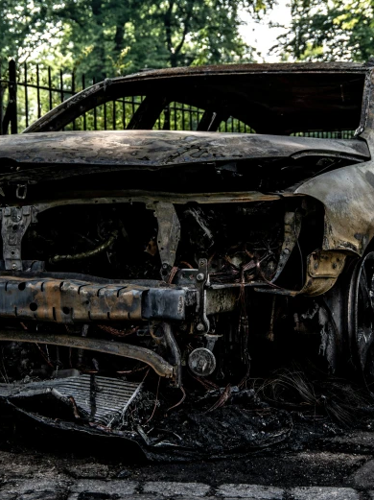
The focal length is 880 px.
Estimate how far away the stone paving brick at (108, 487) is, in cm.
308.8
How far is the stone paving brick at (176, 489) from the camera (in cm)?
306.6
